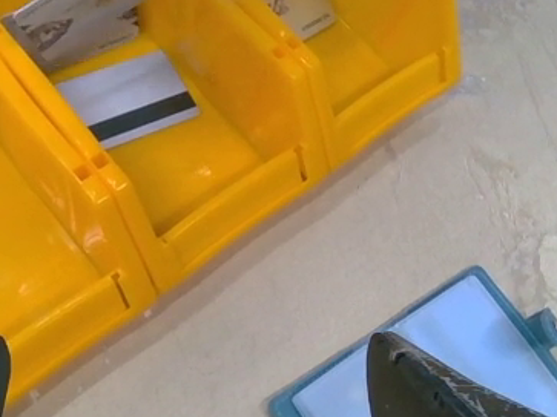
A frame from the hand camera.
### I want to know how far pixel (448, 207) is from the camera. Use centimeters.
Roughly 42.0 cm from the viewpoint.

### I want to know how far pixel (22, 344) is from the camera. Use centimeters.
Roughly 28.1 cm from the viewpoint.

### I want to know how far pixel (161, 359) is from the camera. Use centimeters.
Roughly 33.6 cm from the viewpoint.

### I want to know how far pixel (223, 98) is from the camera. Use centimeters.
Roughly 39.5 cm from the viewpoint.

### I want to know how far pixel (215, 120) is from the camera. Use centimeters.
Roughly 40.6 cm from the viewpoint.

